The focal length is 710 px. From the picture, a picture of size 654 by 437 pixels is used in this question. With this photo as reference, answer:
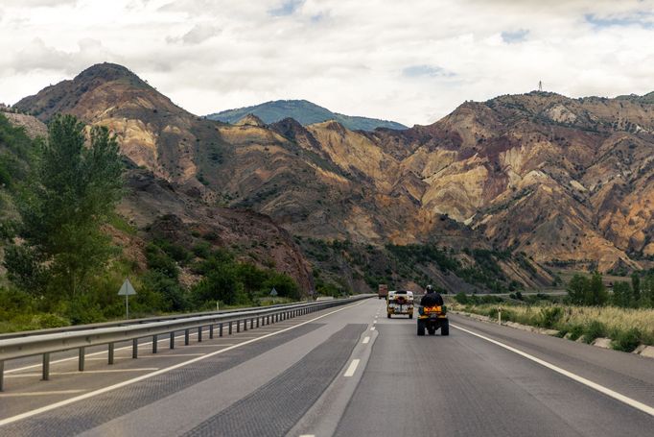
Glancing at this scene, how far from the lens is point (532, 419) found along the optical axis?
7.93m

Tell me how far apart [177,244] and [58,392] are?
66.5 m

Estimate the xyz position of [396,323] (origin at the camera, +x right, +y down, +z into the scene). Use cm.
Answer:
(322, 485, 3284)

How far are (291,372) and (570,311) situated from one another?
61.5 feet

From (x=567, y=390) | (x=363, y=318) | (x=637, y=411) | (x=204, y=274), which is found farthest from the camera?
(x=204, y=274)

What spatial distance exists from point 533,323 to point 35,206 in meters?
26.1

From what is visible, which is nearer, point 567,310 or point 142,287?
point 567,310

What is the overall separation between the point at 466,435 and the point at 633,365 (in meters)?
7.98

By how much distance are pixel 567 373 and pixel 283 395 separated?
5.37m

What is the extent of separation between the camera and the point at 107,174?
135ft

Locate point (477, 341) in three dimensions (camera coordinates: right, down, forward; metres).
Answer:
(4.31, 3.52, 20.33)

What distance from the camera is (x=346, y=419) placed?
7910 millimetres

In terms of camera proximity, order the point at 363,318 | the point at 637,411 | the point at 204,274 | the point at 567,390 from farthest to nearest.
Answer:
the point at 204,274 → the point at 363,318 → the point at 567,390 → the point at 637,411

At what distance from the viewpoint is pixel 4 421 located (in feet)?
26.4

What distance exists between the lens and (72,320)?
28.2 metres

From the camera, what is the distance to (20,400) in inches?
382

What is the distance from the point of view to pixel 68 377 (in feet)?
40.1

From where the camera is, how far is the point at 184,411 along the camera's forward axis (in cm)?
854

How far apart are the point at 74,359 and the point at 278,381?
6.85m

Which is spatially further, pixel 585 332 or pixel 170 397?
pixel 585 332

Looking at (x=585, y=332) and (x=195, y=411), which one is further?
(x=585, y=332)

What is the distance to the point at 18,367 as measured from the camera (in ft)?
48.4

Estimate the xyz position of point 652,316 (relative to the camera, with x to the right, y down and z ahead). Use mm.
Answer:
(9443, 2837, 20547)
